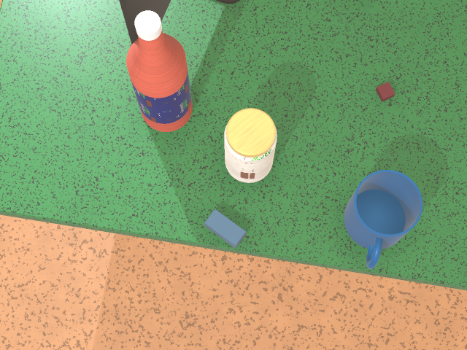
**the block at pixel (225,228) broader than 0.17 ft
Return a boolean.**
False

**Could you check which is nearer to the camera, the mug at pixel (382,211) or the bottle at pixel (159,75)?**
The bottle.

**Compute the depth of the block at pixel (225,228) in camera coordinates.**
4 ft.

